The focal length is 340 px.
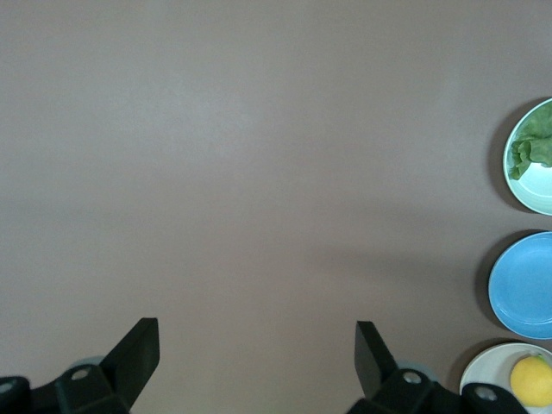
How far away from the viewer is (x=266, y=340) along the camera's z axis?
0.646 meters

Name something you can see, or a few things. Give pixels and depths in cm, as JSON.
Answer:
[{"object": "lettuce", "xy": [532, 153], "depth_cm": 54.6}, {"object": "lemon", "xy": [532, 379], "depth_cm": 60.2}]

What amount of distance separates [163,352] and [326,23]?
679 mm

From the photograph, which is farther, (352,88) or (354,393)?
(354,393)

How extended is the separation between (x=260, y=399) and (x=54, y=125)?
0.654 meters

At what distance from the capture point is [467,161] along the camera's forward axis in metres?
0.578

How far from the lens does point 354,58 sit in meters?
0.563

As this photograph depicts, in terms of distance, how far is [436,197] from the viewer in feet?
1.936

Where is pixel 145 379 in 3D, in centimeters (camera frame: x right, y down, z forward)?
(-5.5, 6.9, 13.6)

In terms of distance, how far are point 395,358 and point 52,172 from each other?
29.02 inches

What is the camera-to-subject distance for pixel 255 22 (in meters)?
0.562

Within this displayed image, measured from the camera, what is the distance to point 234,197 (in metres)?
0.608

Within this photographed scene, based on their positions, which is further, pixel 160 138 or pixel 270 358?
pixel 270 358

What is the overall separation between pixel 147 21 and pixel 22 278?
0.542 metres

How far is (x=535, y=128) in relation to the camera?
549mm

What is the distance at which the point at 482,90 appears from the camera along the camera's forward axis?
0.560 metres

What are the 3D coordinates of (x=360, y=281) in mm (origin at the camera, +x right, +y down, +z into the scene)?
(152, 131, 619)

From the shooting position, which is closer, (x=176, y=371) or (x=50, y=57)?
(x=50, y=57)
